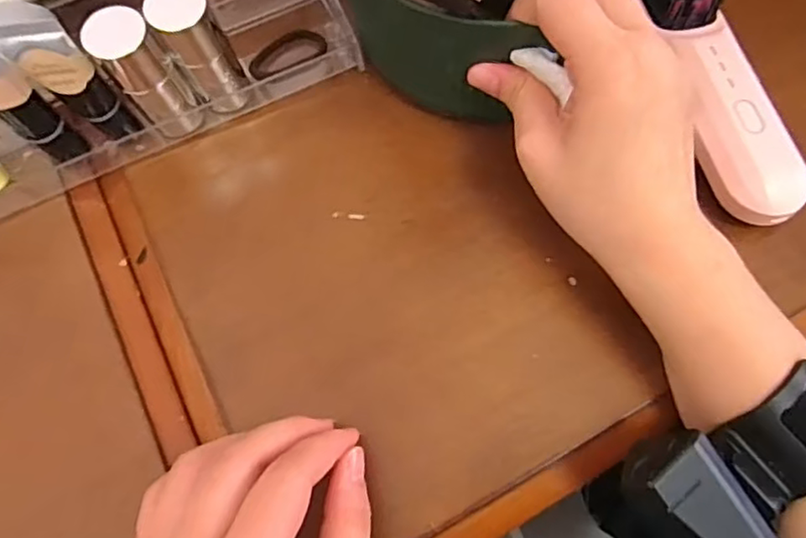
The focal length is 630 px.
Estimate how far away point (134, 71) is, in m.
0.28
